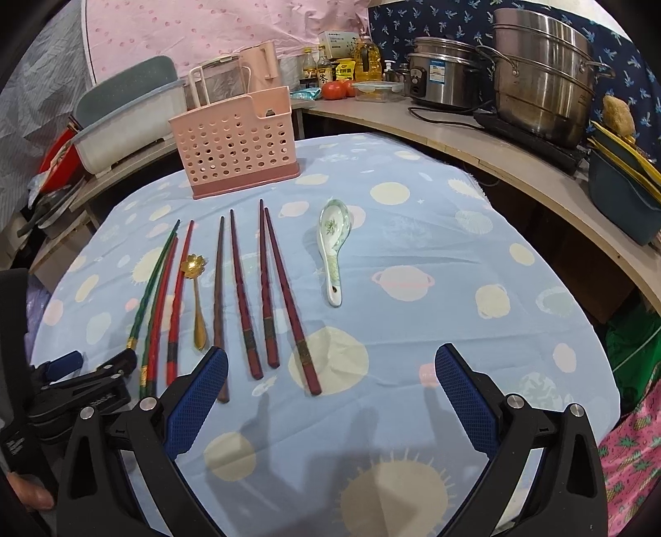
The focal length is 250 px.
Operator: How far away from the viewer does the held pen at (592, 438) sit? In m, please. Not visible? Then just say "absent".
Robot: absent
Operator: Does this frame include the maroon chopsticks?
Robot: yep
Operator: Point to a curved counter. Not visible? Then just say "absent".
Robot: (474, 140)
